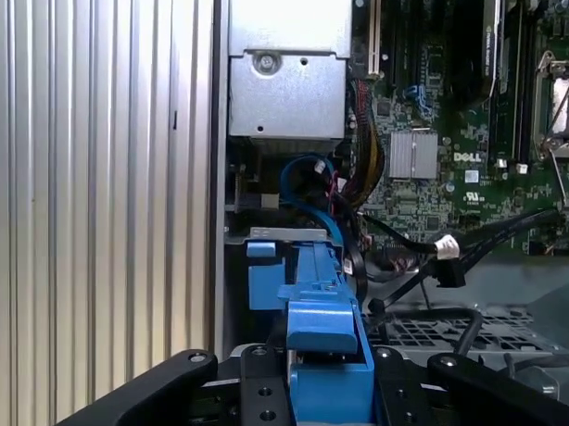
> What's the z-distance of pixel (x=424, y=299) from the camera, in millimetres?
359 mm.
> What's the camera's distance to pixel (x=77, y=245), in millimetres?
366 mm.
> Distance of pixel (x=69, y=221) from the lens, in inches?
14.4 in.
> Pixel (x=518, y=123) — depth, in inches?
12.8 in.
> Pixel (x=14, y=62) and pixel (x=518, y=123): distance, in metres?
0.482 m.
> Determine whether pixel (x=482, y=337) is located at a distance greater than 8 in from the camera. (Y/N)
Y.
